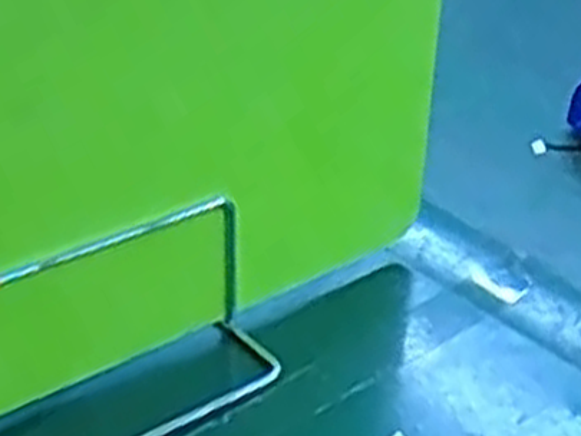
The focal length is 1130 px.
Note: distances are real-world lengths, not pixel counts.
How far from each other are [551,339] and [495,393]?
53 millimetres

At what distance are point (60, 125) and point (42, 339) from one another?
3.73 inches

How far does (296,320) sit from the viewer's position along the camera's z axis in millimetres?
579

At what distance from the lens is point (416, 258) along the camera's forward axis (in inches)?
23.92

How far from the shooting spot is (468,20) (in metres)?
0.93

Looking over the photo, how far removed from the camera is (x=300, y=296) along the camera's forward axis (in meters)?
0.59

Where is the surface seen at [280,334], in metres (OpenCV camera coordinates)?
(-0.005, 0.058, 0.569)

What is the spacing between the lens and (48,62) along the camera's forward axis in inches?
18.34

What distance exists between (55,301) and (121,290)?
0.03m

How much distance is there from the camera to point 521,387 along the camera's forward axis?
0.53 m

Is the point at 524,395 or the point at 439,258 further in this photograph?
the point at 439,258

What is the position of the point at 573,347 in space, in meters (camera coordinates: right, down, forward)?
(0.139, 0.064, 0.548)

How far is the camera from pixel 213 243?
0.52m

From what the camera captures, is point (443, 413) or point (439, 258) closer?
point (443, 413)

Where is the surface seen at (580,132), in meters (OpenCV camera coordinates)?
(0.183, -0.054, 0.702)

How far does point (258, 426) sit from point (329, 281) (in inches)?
4.56

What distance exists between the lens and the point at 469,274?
59.8cm

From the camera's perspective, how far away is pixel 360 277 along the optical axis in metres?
0.60

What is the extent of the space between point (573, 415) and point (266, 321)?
15.7 cm

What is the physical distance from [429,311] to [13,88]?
0.23 meters
